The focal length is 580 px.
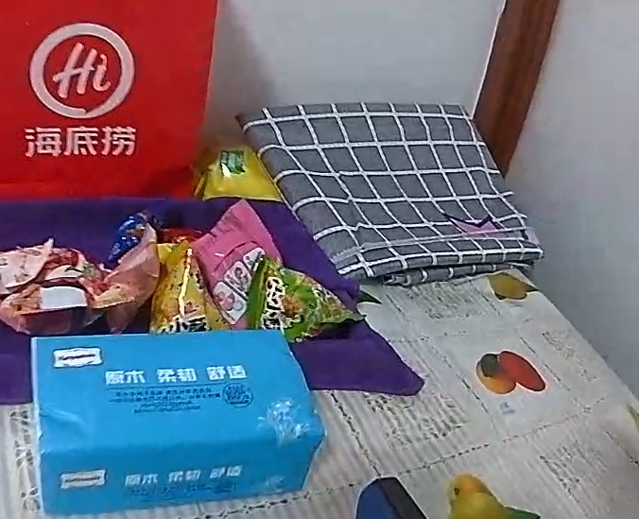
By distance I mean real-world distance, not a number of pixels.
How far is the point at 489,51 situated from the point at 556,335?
421mm

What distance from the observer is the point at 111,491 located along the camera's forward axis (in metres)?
0.271

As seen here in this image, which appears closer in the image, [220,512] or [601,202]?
[220,512]

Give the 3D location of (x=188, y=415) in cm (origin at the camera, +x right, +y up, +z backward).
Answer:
(-6.6, -8.0, -28.5)

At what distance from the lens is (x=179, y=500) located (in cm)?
29.6

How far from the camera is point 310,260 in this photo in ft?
1.655

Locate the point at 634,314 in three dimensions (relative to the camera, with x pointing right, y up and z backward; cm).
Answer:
(41.5, -5.5, -67.2)

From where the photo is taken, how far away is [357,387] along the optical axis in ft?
1.389

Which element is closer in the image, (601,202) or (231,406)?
(231,406)

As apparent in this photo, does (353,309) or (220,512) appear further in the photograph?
(353,309)

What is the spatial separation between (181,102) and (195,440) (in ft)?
1.045

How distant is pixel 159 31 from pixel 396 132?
1.107ft

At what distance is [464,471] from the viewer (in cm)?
38.6

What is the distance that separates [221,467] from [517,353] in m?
0.342

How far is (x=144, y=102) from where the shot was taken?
472 millimetres

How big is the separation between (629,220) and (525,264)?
16.0 cm

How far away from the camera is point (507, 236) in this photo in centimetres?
68.1

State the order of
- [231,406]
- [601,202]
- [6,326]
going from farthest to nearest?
1. [601,202]
2. [6,326]
3. [231,406]

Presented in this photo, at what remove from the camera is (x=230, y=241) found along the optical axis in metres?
0.430

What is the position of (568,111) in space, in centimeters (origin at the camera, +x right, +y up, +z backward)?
(35.5, 20.7, -73.8)

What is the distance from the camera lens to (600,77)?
0.685 meters

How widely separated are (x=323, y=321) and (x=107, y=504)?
0.194m

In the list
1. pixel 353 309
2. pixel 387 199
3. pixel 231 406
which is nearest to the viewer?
pixel 231 406
